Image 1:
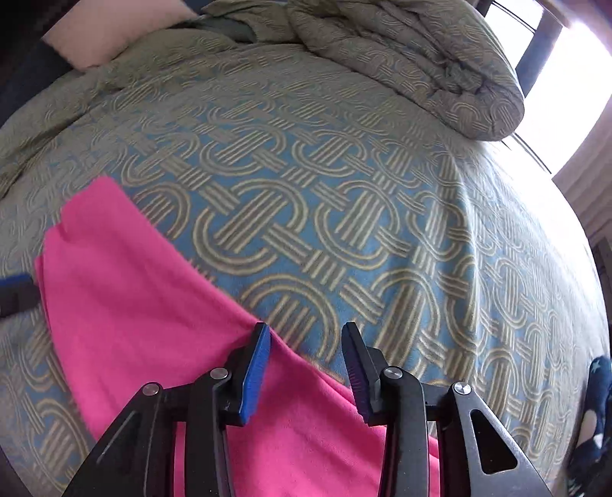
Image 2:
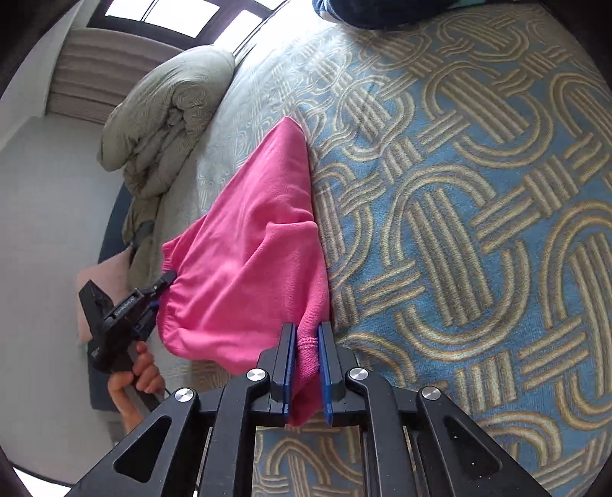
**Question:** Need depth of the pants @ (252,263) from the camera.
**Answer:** It's 0.156 meters away.

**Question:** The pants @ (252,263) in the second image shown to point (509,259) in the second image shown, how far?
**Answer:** Straight line: 0.147 meters.

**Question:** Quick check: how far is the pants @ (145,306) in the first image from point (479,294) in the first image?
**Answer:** Approximately 0.253 meters.

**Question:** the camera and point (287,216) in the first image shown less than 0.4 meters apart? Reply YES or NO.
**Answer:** YES

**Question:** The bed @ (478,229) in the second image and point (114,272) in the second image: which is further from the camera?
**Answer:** Point (114,272) in the second image is the farther one.

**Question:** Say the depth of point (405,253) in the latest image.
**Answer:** It's roughly 0.107 meters from the lens.

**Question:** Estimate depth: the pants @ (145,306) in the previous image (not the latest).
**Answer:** I'd say 0.111 meters.

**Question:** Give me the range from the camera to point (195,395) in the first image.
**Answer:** 0.063 meters or so.

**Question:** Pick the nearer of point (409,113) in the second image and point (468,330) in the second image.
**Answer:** Point (468,330) in the second image is nearer.

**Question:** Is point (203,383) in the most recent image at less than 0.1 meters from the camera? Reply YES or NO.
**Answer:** NO

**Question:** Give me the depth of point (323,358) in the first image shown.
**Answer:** About 0.127 meters.

